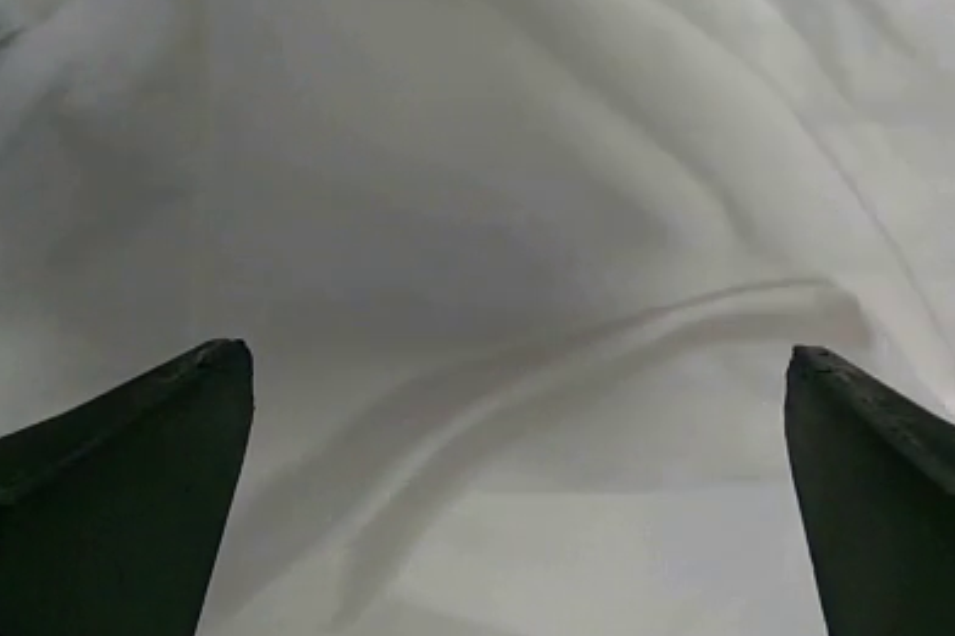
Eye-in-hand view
Question: Would the hand remain short of the white cloth near 525,54 following a 5 cm forward move along its axis?
Answer: Yes.

